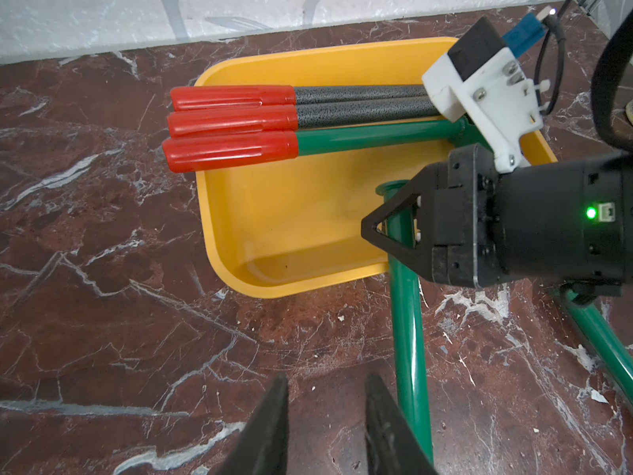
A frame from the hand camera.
Cutting the print down the middle and keeping only the left piece, would you still have most of the red handle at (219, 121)? Yes
Would the red grip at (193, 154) be cut away before the middle if you cropped the photo bit by bit from its right side? No
